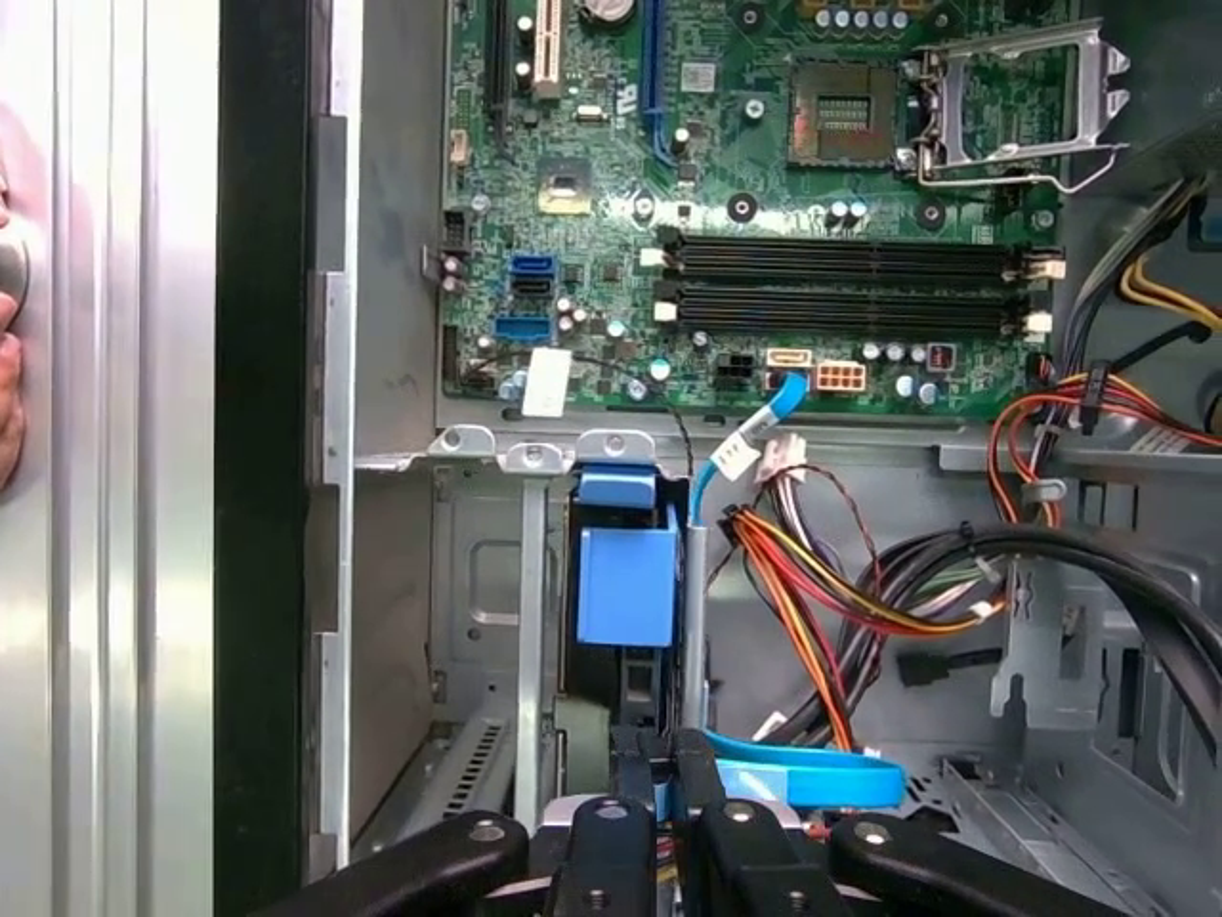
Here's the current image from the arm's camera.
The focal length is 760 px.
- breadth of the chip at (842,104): 4 cm
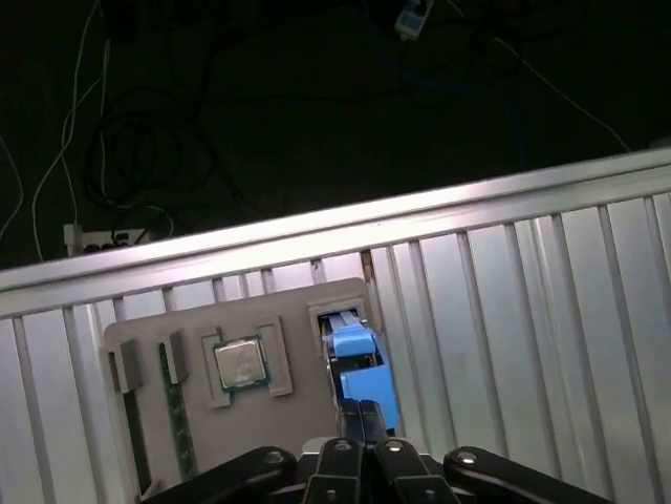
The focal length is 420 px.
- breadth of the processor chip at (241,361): 3 cm
